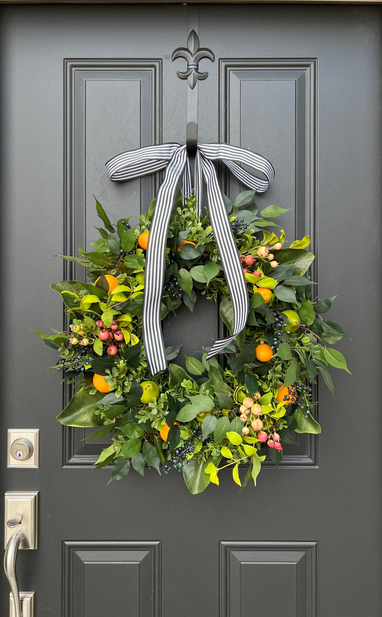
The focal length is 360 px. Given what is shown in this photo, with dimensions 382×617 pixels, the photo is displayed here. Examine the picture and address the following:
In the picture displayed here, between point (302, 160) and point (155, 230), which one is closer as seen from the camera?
point (155, 230)

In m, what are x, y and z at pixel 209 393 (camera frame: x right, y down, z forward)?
(0.04, 0.17, 0.71)

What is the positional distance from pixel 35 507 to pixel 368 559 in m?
0.76

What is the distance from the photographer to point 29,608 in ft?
2.64

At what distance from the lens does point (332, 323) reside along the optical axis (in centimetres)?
73

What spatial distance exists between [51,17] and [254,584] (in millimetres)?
1353

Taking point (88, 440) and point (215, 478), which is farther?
point (88, 440)

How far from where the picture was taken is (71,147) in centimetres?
83

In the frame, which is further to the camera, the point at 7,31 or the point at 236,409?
the point at 7,31

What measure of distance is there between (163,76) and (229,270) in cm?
50

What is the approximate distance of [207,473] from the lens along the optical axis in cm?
71

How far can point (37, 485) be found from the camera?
32.4 inches

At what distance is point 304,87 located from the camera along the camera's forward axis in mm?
825

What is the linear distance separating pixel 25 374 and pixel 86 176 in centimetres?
47

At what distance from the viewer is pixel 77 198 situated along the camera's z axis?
0.83m

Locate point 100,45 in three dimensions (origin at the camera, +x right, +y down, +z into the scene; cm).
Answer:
(-20, -59, 82)

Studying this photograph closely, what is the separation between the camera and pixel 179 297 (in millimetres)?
774

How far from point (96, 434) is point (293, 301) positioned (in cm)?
46

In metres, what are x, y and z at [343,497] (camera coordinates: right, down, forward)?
(0.35, 0.43, 0.82)

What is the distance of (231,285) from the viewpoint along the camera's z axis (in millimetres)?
669

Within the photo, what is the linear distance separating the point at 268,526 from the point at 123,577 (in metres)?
0.34
